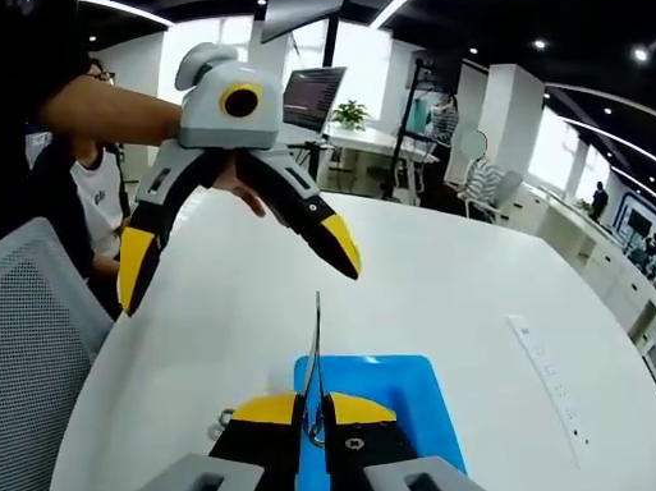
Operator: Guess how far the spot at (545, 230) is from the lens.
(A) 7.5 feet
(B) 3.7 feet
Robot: (A)
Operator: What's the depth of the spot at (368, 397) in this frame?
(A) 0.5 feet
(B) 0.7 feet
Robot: (B)
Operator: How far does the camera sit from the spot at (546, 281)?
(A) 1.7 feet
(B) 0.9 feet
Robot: (A)
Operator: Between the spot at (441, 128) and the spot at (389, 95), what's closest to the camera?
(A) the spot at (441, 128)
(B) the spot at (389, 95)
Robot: (A)
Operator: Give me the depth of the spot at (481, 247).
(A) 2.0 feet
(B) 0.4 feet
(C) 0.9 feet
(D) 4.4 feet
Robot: (A)
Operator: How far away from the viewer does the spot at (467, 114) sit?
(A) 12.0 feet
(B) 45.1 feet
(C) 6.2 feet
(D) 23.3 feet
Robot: (A)
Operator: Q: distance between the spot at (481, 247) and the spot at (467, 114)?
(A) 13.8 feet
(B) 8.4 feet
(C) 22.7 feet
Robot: (A)
